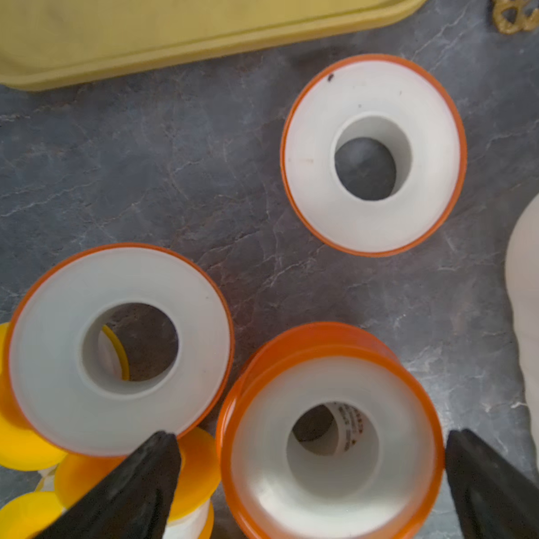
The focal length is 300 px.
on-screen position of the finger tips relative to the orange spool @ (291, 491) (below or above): above
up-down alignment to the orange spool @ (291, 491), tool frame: 2 cm down
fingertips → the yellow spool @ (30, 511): 13 cm
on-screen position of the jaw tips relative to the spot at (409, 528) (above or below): above
